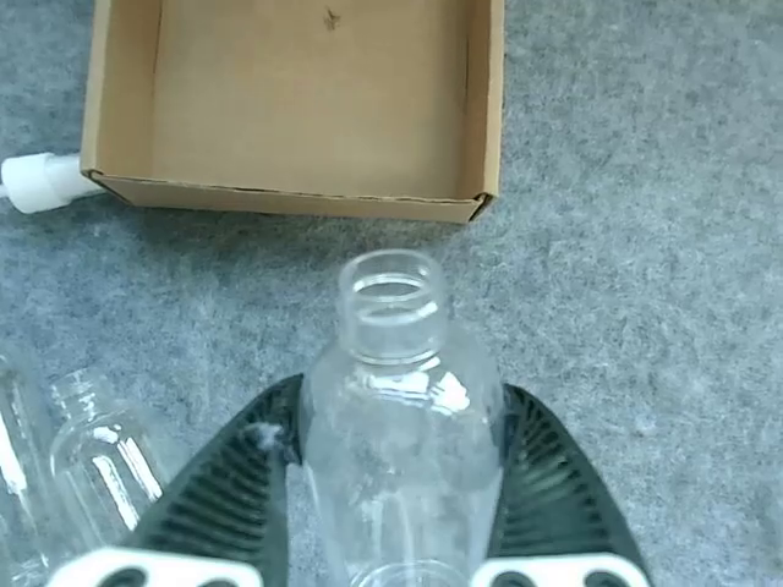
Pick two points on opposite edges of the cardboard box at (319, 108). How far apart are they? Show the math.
Real span ≈ 15.3 cm
Edge pixels: (86, 105), (501, 111)
Span in pixels = √((501 - 86)² + (111 - 105)²) = 415 px
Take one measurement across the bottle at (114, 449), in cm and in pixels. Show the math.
Real span ≈ 4.1 cm
Edge pixels: (52, 474), (148, 436)
Span in pixels = √((148 - 52)² + (474 - 436)²) = 103 px
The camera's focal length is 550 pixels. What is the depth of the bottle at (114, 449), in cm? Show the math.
Depth = focal length · real span / span in pixels = 550 · 4.1 / 103 = 21.9 cm
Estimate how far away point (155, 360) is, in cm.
23.3
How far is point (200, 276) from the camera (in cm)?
23.8
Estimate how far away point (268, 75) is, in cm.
24.9
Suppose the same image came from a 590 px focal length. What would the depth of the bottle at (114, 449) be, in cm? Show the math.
Depth = focal length · real span / span in pixels = 590 · 4.1 / 103 = 23.5 cm
